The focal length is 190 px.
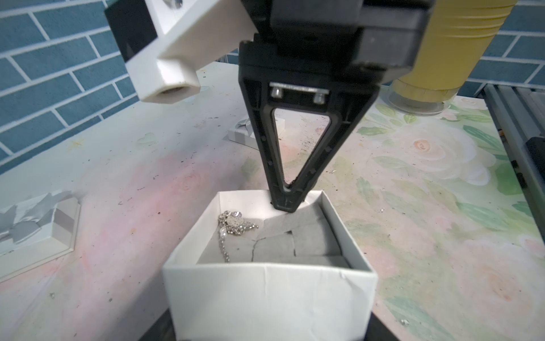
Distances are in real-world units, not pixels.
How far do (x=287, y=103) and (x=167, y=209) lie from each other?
8.37 inches

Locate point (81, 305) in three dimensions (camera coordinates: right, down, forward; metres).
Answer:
(-0.173, 0.106, 0.177)

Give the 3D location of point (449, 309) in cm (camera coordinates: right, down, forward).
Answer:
(15.8, 10.1, 16.4)

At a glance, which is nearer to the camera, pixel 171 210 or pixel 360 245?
pixel 360 245

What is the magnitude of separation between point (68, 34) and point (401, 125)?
2.047 feet

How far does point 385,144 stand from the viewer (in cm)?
31.0

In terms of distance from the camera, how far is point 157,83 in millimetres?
96

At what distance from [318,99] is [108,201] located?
0.971 ft

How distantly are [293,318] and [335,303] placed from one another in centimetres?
1.4

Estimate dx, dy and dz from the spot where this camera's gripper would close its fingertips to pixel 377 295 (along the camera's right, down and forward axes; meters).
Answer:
(0.101, 0.044, 0.077)

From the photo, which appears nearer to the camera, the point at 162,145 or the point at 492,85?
the point at 162,145

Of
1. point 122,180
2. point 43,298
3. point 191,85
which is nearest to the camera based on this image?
point 191,85

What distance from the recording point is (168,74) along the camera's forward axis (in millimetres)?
95

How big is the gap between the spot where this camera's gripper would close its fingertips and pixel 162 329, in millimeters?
46

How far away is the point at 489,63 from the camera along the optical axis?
0.397 metres

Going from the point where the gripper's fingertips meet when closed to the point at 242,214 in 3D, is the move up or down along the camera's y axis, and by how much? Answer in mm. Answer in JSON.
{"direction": "up", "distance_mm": 29}

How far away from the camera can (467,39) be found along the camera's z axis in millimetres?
270

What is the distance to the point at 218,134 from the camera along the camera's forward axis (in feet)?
1.132

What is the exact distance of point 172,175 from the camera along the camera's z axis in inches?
11.15

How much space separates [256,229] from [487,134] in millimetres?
433

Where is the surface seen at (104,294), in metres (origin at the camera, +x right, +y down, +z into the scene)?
(-0.155, 0.100, 0.182)

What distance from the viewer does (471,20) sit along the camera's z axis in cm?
25.6

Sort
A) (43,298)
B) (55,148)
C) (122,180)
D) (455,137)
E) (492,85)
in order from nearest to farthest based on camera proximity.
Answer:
(43,298) → (122,180) → (455,137) → (55,148) → (492,85)

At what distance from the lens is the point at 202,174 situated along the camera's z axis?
281 millimetres

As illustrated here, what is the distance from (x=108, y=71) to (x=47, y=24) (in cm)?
9.9

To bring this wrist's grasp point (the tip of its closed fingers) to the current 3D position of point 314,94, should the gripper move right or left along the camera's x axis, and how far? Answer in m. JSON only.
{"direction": "right", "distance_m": 0.022}
